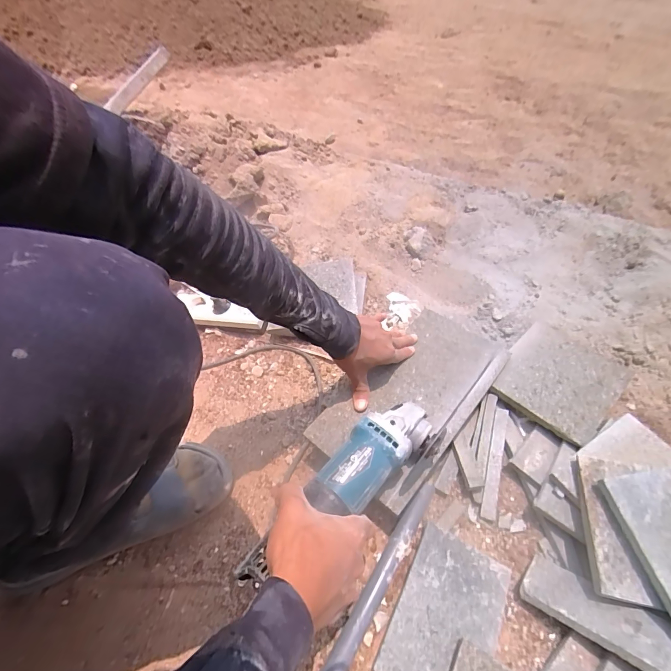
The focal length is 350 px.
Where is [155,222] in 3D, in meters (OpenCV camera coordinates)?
(-0.118, -0.074, 0.231)

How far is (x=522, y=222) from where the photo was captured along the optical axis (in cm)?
75.6

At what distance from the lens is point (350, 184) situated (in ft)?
2.936

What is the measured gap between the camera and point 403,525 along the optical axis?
1.392ft

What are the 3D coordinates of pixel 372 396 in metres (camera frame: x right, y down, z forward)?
(0.052, 0.084, 0.490)

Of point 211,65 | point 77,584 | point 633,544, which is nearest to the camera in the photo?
point 633,544

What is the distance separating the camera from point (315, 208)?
86.1 centimetres

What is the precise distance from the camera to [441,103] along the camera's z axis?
1402 mm

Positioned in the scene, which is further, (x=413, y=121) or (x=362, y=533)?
(x=413, y=121)

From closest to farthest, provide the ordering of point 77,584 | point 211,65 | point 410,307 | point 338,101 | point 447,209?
point 77,584 < point 410,307 < point 447,209 < point 338,101 < point 211,65

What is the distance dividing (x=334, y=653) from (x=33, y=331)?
1.361ft

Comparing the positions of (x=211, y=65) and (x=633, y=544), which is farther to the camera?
(x=211, y=65)

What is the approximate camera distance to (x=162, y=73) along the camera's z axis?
188.6 centimetres

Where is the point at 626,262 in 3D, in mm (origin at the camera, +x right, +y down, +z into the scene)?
(555, -139, 672)

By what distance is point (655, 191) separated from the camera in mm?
954

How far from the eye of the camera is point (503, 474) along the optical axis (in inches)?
19.01

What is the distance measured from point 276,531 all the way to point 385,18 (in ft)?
8.953

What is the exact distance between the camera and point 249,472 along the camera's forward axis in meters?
0.497

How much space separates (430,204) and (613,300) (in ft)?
1.388

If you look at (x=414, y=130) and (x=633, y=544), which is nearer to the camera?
(x=633, y=544)

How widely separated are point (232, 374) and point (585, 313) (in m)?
0.613

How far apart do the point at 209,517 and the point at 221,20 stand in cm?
255.6

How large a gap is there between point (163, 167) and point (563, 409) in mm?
535
